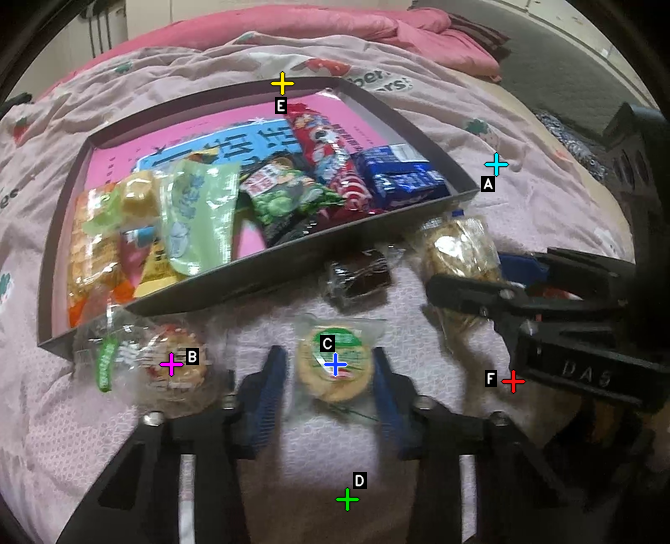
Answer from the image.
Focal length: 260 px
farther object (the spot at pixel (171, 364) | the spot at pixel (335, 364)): spot at pixel (335, 364)
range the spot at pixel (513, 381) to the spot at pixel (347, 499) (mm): 119
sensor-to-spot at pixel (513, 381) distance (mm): 124
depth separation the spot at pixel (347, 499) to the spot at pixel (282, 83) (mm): 131
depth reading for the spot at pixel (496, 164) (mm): 239
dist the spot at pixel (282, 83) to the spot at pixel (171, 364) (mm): 295
